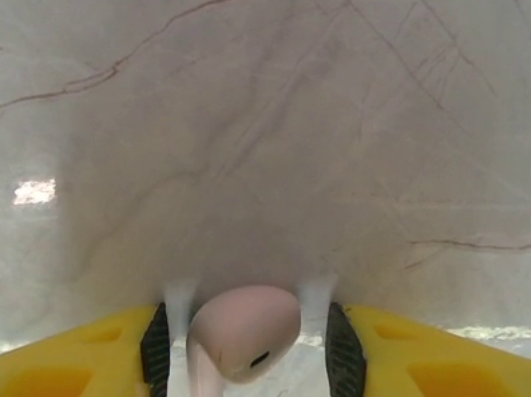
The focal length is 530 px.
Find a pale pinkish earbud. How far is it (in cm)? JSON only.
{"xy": [246, 326], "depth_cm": 8.3}
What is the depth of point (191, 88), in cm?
7.3
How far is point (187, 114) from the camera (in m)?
0.075
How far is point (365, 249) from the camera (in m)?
0.085
